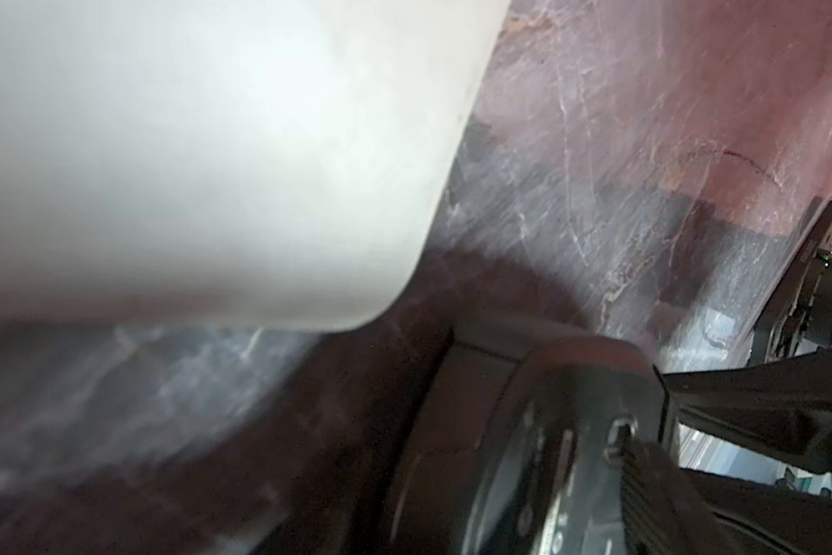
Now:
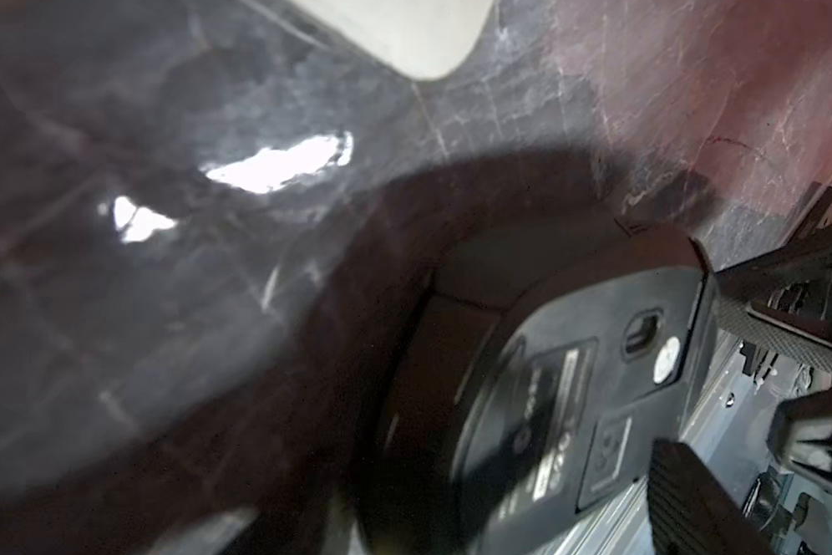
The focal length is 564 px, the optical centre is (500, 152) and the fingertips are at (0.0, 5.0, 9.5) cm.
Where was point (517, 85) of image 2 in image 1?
[475, 248]
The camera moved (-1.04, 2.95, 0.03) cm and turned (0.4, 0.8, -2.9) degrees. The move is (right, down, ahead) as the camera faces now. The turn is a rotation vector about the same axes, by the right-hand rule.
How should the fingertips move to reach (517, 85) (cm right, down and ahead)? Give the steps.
Same point in image 1: (475, 248)
Lens distortion: small
Without the rotation = (475, 248) rotated by (-0.4, -0.8, 2.9) degrees = (462, 251)
Parallax in y = 251 - 85 = 166 px
Pixels from centre = 251 - 152 = 99 px
Depth = (focal length * move down - pixels from centre * move ahead) / parallax = (564 * 2.95 - 99 * 0.03) / 166 = (1663.8 - 2.97) / 166 = 1660.83 / 166 = 10.0 cm
Right of the camera = (x - centre x) * depth / focal length = (517 - 500) * 10.0 / 564 = 0.3 cm
Down from the camera = (y - centre y) * depth / focal length = (85 - 152) * 10.0 / 564 = -1.2 cm
Offset = (right, down, depth) - fingertips = (0.3, -1.2, 10.0) - (0.0, 5.0, 9.5) = (0.3, -6.2, 0.5) cm
Would the fingertips close on that exact spot? no
